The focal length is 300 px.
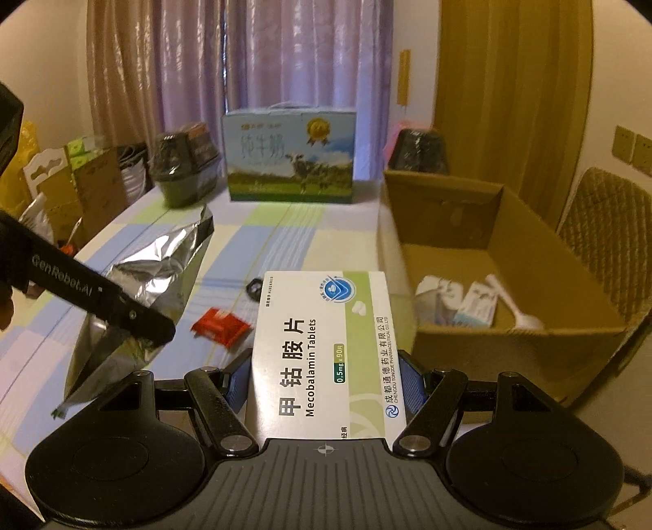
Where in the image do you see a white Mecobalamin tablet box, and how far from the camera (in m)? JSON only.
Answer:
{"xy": [326, 350], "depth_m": 0.130}

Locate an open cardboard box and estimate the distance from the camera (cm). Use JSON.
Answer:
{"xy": [481, 359], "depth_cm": 19.1}

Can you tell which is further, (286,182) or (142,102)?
(142,102)

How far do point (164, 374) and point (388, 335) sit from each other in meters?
0.277

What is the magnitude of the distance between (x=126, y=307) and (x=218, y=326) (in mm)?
206

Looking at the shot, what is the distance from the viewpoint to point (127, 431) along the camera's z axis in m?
0.052

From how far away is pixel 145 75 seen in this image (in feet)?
3.905

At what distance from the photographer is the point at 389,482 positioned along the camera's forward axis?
4.6 centimetres

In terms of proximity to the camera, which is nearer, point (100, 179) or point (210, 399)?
point (210, 399)

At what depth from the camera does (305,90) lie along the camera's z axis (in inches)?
51.62

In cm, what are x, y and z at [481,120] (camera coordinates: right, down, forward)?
(40.9, -41.8, 64.0)

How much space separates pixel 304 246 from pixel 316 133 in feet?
0.779

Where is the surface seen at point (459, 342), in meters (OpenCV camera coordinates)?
(0.088, 0.040, 0.184)

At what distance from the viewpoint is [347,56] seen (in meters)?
1.182

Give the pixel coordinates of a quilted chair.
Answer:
[607, 241]

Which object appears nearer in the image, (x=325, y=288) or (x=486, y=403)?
(x=486, y=403)

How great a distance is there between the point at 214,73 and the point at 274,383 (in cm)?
166.3

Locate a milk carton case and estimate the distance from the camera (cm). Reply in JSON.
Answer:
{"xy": [289, 157], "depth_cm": 59.0}

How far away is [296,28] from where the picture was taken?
3.669 ft

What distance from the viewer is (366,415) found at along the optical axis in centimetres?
11.0

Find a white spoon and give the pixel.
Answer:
(527, 321)

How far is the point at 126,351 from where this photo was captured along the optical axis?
15.4 cm
